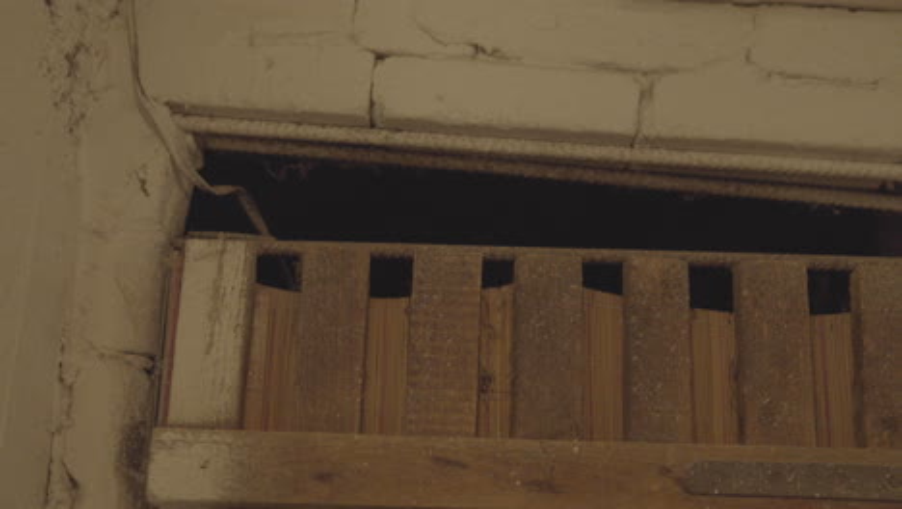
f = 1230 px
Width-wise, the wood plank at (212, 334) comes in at 2.2 in.
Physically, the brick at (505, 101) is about 8.4 in in length.
